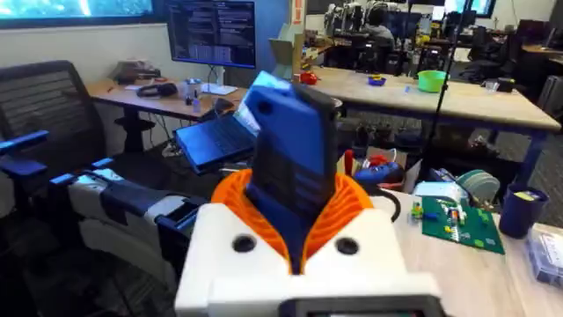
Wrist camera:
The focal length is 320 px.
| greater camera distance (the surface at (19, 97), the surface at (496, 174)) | The surface at (496, 174) |
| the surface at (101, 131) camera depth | 6.2 feet |
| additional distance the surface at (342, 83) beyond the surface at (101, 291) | 2.9 feet |
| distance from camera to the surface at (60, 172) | 5.4 feet |
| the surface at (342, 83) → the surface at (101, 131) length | 5.4 feet |
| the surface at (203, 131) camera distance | 3.8 feet |
